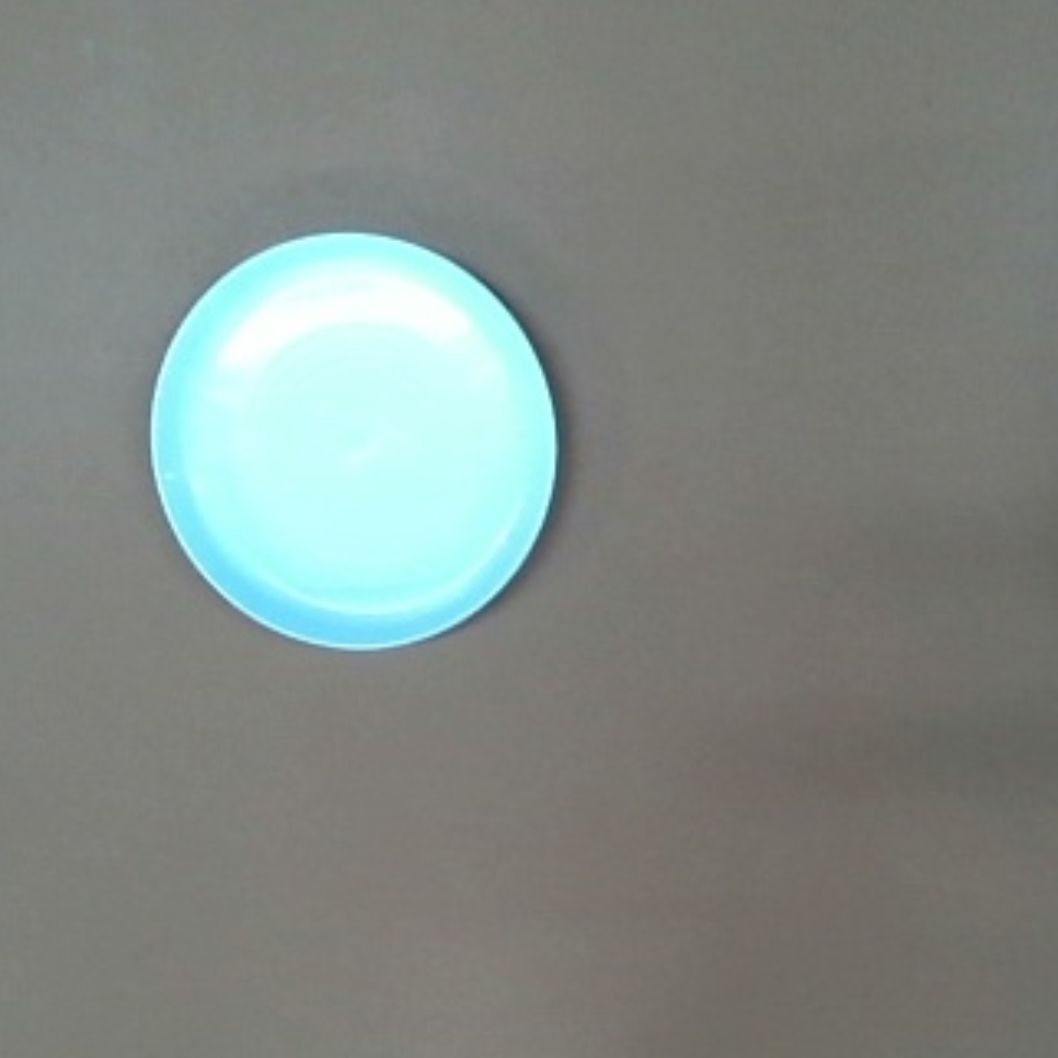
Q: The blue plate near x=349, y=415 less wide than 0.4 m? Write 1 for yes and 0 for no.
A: 1
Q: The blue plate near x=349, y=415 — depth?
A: 57.9 cm.
